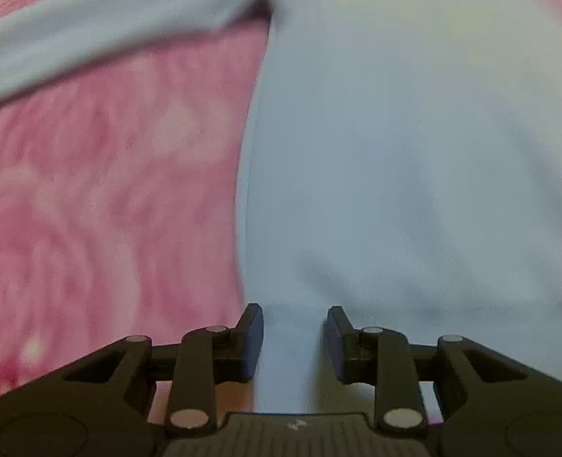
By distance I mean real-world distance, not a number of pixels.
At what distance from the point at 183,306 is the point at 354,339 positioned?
0.100 meters

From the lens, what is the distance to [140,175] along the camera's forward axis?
20.4cm

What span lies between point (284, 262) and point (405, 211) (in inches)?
3.08

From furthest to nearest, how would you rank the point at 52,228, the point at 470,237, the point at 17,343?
1. the point at 470,237
2. the point at 52,228
3. the point at 17,343

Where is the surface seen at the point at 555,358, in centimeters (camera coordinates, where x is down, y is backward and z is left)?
(8.6, -18.5, -18.1)

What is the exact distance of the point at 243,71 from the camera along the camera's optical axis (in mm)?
243

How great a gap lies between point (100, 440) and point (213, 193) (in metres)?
0.162

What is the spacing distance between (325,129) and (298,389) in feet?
0.497

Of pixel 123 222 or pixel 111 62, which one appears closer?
pixel 123 222

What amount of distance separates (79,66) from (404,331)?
0.922 feet

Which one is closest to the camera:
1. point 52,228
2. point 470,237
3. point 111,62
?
point 52,228

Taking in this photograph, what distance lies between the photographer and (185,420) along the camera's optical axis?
0.063m

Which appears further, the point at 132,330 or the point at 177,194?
the point at 177,194

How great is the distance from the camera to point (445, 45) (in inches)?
11.25

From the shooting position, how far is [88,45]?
0.228 m

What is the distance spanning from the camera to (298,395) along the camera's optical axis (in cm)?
16.0

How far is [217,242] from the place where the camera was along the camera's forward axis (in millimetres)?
194

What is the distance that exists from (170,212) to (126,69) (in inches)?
4.87

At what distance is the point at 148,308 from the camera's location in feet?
0.580

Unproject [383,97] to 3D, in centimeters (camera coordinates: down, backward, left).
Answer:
(-9.3, -24.3, -7.1)

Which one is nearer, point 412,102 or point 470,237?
point 470,237

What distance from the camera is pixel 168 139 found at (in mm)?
215

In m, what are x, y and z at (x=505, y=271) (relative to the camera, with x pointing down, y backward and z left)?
(0.027, -0.202, -0.141)
